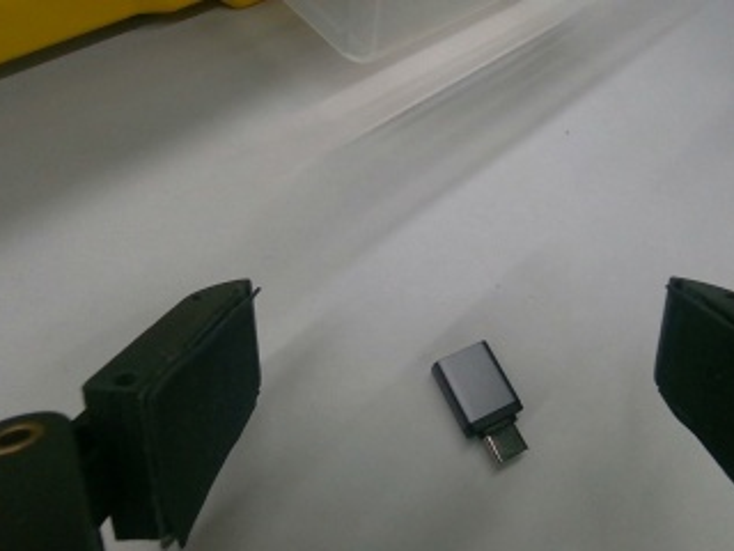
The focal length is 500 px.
[INFO] the small grey USB adapter real-world length: 2.6 cm.
[INFO] the small grey USB adapter width (real): 1.5 cm.
[INFO] depth to the small grey USB adapter: 11.6 cm.
